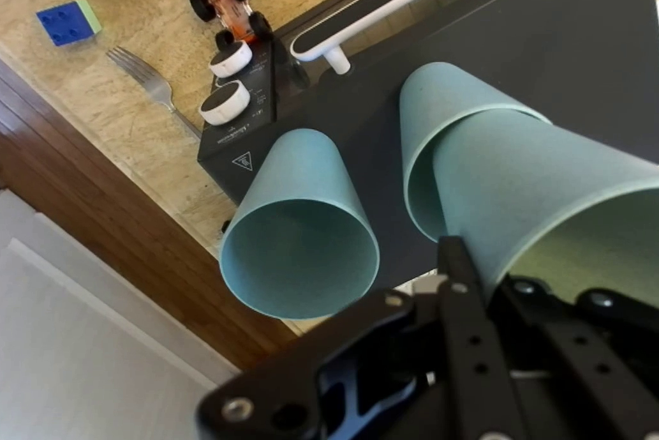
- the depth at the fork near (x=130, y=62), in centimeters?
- 49.7 centimeters
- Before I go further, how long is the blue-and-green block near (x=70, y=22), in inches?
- 1.8 inches
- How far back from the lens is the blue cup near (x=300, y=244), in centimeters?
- 33.3 centimeters
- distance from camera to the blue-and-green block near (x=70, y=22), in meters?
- 0.441 meters
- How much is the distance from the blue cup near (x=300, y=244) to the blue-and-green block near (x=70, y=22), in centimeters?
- 32.8 centimeters
